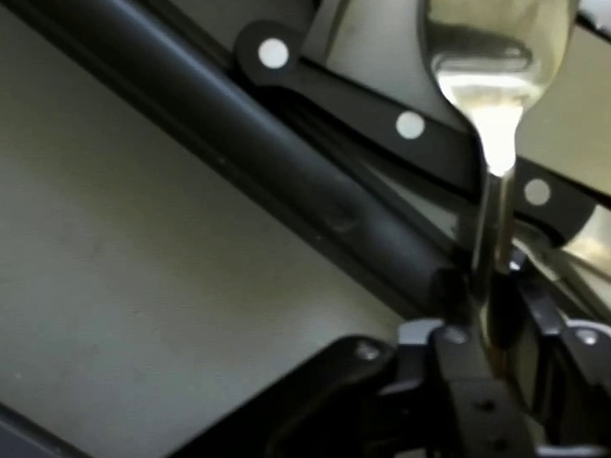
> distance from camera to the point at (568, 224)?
16.2 cm
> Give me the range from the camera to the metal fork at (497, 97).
15.4 cm
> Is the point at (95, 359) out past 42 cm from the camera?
No
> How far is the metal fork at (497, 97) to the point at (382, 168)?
3.6 cm
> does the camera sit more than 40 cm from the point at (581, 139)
No
